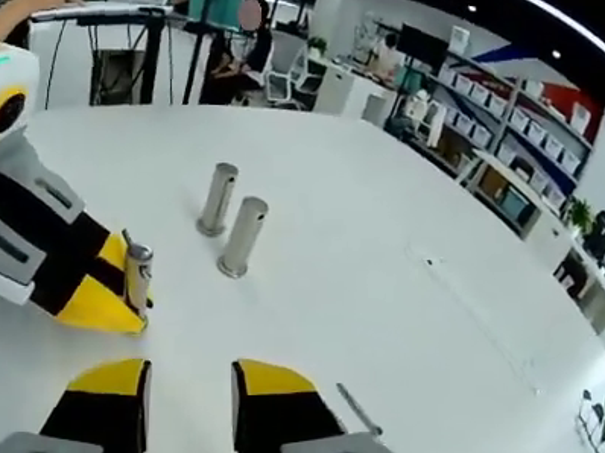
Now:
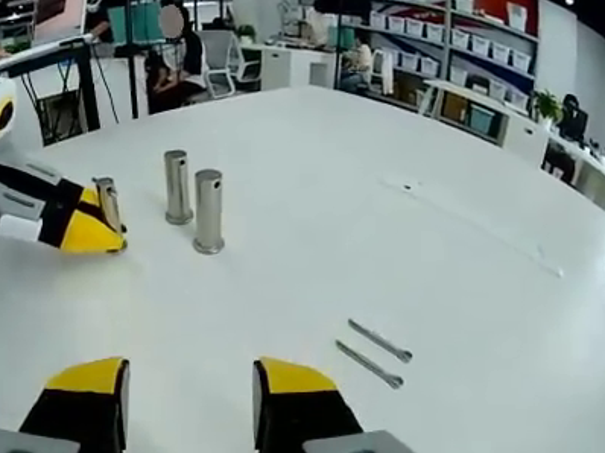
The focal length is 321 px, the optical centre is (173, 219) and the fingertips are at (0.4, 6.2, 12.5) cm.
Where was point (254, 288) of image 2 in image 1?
[264, 325]
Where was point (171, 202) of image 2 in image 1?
[206, 212]
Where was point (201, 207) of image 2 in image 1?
[237, 231]
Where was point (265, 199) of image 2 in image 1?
[296, 234]
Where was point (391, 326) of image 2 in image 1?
[372, 396]
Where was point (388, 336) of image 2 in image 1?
[366, 409]
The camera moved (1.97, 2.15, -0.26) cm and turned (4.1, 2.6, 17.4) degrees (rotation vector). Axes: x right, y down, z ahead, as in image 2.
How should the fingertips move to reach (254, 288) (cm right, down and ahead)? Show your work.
Match in image 1: (264, 325)
Lens distortion: too large to triangulate
Depth ≈ 22.4 cm
Right of the camera ≈ 5.9 cm
Down from the camera ≈ 5.0 cm
From the fingertips = (right, down, depth) - fingertips = (5.9, 5.0, 22.4) - (0.4, 6.2, 12.5) = (5.5, -1.2, 9.9) cm
Would closing now pinch that exact spot? no
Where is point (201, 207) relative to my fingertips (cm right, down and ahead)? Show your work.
Match in image 1: (237, 231)
Lens distortion: small
With the camera's turn undone = (237, 231) rotated by (-4.1, -2.6, -17.4) degrees = (226, 236)
Disparity in y = 236 - 207 = 29 px
Pixels from centre = 236 - 219 = 17 px
Depth = (focal length * move down - pixels from centre * move ahead) / disparity = (321 * 2.15 - 17 * (-0.26)) / 29 = (690.15 - (-4.42)) / 29 = 694.57 / 29 = 24.0 cm
Right of the camera = (x - centre x) * depth / focal length = (201 - 173) * 24.0 / 321 = 2.1 cm
Down from the camera = (y - centre y) * depth / focal length = (207 - 219) * 24.0 / 321 = -0.9 cm
From the fingertips = (right, down, depth) - fingertips = (2.1, -0.9, 24.0) - (0.4, 6.2, 12.5) = (1.7, -7.1, 11.5) cm
Would closing now pinch that exact spot? no
